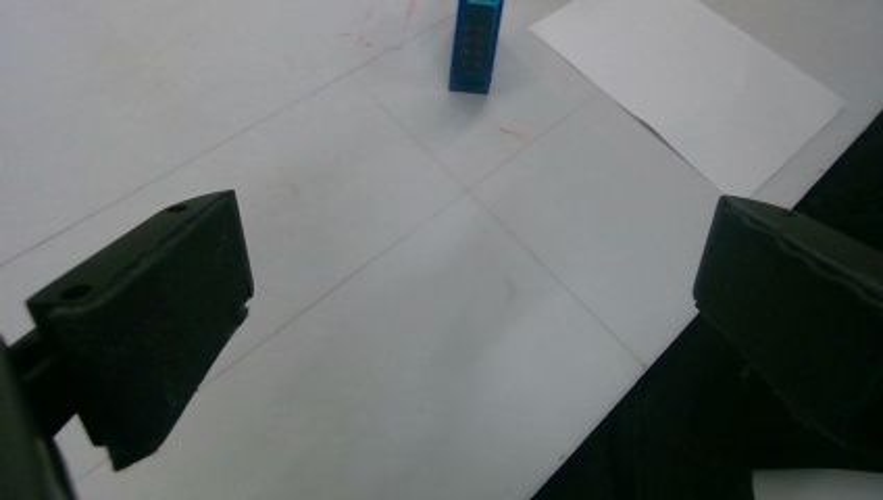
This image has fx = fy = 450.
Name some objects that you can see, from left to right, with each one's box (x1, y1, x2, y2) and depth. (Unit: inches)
blue box: [450, 0, 504, 94], 7.8 in
white paper sheet: [533, 0, 843, 196], 9.5 in

